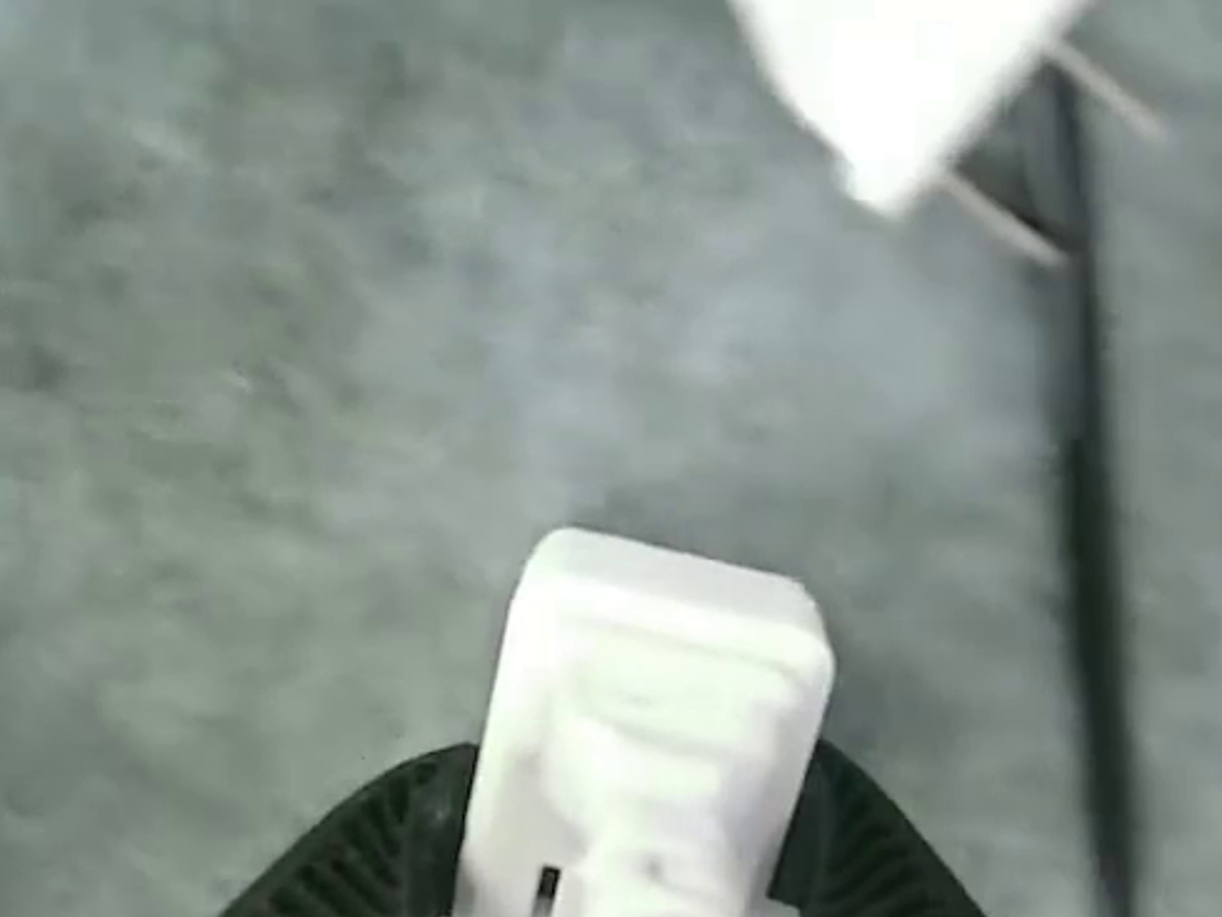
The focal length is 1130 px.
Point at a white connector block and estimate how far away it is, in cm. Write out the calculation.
Location: (663, 680)
Endpoints: (474, 776), (778, 849)
Size in the image = sqrt((778 - 474)^2 + (849 - 776)^2) = 313 px
True size: about 3.0 cm
Depth = focal length * true size / size in the image = 1130 * 3.0 / 313 = 10.8 cm
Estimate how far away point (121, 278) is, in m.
0.121
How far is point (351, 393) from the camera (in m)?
0.122
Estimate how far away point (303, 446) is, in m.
0.125
